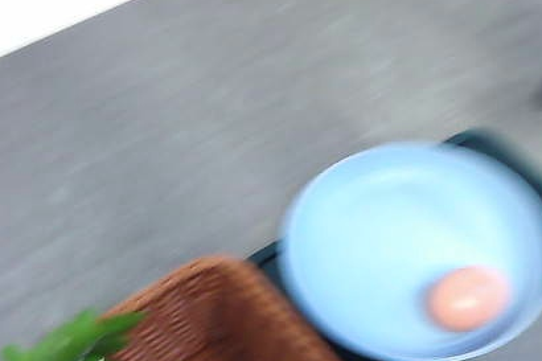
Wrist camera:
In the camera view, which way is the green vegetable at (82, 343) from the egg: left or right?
left

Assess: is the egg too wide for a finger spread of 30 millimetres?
Yes

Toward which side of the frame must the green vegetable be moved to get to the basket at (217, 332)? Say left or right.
right

